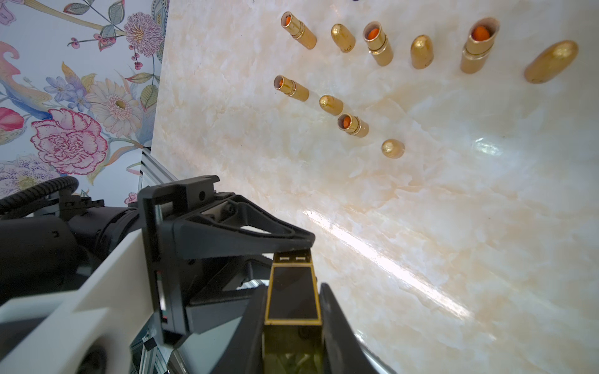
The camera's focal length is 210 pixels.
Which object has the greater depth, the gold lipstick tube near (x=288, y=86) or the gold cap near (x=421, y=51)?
The gold lipstick tube.
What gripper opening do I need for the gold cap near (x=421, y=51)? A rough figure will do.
2 centimetres.
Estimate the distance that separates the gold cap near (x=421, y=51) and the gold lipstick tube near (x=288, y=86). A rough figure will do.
14 centimetres.
